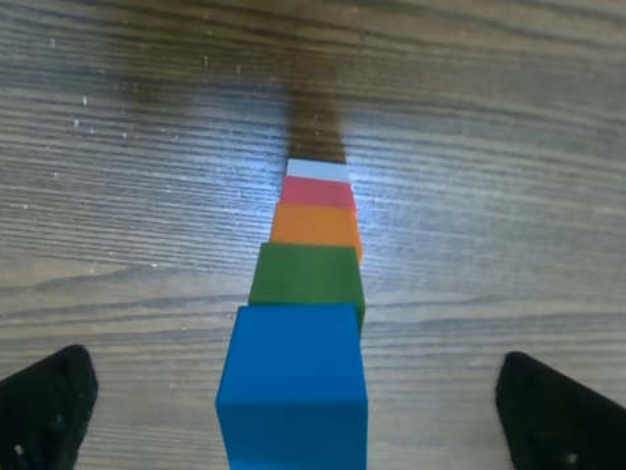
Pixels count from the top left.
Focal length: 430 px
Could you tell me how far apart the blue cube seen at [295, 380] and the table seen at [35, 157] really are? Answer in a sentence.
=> They're about 6.6 inches apart.
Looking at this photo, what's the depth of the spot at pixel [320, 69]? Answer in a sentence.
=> I'd estimate 6.6 inches.
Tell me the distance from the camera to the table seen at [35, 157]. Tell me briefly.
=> Estimated at 7.1 inches.
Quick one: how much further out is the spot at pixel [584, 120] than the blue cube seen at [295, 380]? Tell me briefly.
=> By about 3.9 inches.
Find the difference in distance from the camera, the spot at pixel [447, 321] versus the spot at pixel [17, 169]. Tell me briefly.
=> Roughly 1.7 inches.
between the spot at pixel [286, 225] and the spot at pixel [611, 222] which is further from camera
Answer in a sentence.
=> It would be the spot at pixel [611, 222].
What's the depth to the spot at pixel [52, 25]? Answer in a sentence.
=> The spot at pixel [52, 25] sits about 6.2 inches away.
